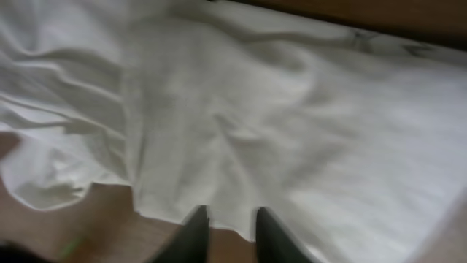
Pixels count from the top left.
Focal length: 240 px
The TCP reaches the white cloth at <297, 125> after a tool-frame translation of four centimetres right, two centimetres up and six centimetres forward.
